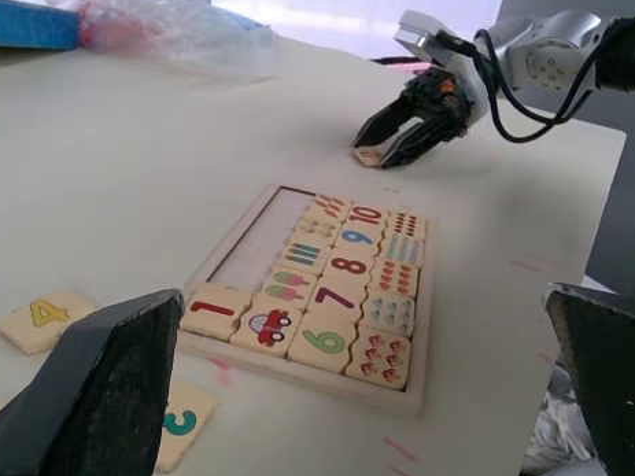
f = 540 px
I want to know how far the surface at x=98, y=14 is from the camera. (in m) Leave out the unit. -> 0.639
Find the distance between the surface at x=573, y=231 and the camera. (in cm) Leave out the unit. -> 42.8
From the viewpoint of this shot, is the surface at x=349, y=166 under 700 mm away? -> Yes
